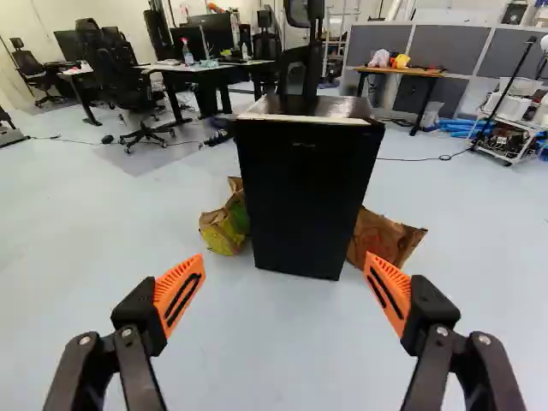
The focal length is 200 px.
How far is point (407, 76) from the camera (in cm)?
270.0
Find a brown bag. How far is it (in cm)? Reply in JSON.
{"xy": [383, 236], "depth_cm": 102.4}
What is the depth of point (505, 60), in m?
2.136
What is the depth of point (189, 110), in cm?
378.0
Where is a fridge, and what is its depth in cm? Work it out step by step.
Position in the image: (309, 197)
Edges: (241, 173), (365, 192)
Size in the image = √((365 - 241)² + (192 - 173)²) = 125 px
True size ≈ 44.8 cm
Distance from the camera = focal length × true size / size in the image = 200 × 44.8 / 125 = 71.7 cm
